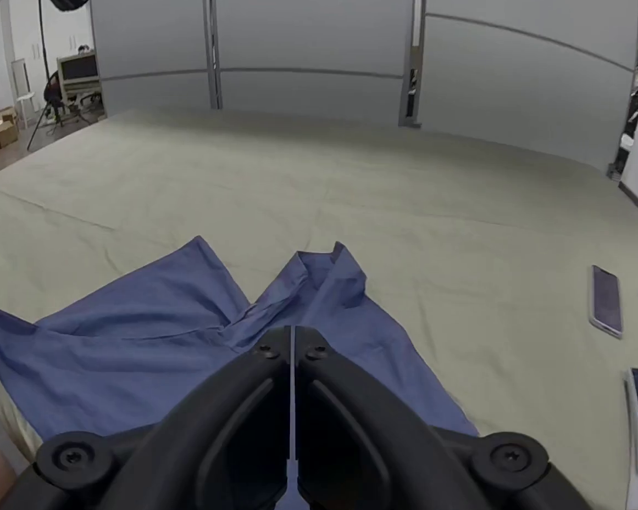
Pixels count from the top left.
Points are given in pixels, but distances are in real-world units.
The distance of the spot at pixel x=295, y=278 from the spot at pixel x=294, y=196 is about 24.6 cm.
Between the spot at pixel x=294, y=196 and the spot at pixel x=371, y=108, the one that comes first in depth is the spot at pixel x=294, y=196.
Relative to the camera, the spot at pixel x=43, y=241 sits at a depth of 44.5 cm.
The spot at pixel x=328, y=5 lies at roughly 108.5 cm from the camera.
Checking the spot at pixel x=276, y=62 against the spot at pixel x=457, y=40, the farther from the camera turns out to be the spot at pixel x=276, y=62.
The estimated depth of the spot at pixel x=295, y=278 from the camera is 40.0 cm.
